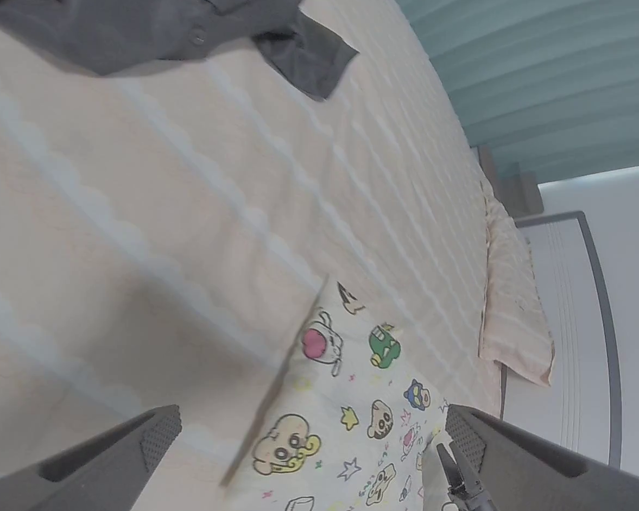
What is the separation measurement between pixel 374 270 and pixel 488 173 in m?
1.451

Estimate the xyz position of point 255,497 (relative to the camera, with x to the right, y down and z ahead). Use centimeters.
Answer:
(-4.1, 15.6, 14.1)

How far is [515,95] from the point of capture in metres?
1.125

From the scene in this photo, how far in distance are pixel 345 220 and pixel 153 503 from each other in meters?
0.296

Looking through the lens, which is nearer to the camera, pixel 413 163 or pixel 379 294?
pixel 379 294

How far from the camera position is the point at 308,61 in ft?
0.937

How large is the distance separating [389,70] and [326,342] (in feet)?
1.855

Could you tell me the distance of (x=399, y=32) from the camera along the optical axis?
69.2 cm

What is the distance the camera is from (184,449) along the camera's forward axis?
141mm

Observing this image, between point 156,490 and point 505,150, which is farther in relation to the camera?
point 505,150

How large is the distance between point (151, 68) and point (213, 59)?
0.062 m

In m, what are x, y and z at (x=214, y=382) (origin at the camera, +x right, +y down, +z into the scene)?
(-0.070, 0.084, 0.169)

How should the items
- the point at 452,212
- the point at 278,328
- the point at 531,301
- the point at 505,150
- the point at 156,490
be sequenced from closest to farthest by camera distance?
1. the point at 156,490
2. the point at 278,328
3. the point at 452,212
4. the point at 531,301
5. the point at 505,150

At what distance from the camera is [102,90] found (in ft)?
0.466

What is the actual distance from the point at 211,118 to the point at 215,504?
286 millimetres

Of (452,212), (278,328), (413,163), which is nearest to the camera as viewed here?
(278,328)

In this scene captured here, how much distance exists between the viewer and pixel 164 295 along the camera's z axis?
157 mm

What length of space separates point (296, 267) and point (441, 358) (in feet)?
1.205

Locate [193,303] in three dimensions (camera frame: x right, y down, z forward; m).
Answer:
(-0.082, 0.030, 0.170)

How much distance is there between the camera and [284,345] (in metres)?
0.218

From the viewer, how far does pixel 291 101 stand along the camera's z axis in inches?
10.86

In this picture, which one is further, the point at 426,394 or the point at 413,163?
the point at 413,163

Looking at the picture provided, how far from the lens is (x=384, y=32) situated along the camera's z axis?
576 mm
